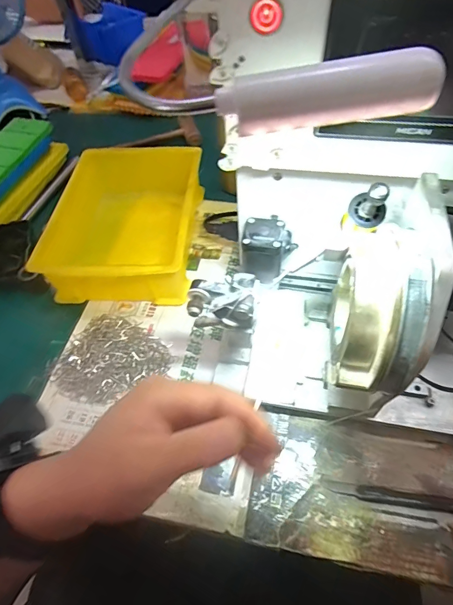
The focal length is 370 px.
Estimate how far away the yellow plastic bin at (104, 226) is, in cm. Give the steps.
Edge pixels: (28, 259), (188, 259)
Physical size ~ 22.3 cm
Size in the image = 188 - 28 = 160 px
Distance from the camera = focal length * physical size / size in the image = 370 * 22.3 / 160 = 51.6 cm
